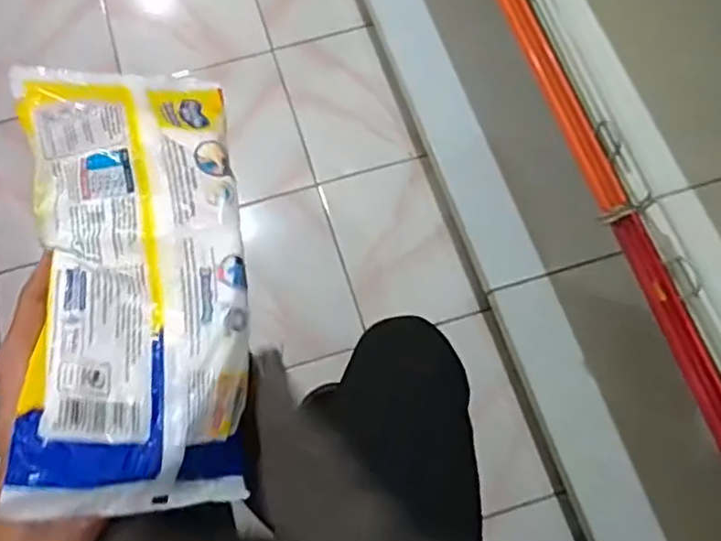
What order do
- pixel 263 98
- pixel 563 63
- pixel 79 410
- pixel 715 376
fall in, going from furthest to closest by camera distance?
pixel 263 98 → pixel 563 63 → pixel 715 376 → pixel 79 410

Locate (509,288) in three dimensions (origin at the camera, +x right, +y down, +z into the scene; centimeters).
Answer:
(21.8, 2.4, 104.3)

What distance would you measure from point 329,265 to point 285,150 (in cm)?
23.2

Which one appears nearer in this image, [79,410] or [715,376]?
[79,410]

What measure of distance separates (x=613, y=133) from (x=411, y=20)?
0.556 meters

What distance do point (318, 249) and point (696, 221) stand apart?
57.6 centimetres

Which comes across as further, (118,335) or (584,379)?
(584,379)

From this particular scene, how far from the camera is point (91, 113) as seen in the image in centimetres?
39.8

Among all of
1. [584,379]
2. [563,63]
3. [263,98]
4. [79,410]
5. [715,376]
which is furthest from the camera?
[263,98]

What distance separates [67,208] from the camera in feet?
1.273

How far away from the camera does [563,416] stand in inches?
40.12

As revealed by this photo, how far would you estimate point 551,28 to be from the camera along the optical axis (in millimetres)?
802

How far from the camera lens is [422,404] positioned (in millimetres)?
793

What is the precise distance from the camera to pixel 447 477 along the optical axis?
31.56 inches

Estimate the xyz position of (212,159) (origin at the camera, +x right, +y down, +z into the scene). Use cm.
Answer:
(-9.7, -7.2, 41.2)

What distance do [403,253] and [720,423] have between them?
0.522 metres

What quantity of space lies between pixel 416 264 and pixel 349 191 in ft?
0.597

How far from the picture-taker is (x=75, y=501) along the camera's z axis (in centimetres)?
32.7

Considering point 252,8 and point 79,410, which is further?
point 252,8

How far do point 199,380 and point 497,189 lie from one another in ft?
2.575

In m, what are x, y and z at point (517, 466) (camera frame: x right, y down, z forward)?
(0.220, 0.282, 1.024)

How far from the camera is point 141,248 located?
38.8 centimetres

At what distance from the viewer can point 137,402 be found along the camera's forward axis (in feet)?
1.162
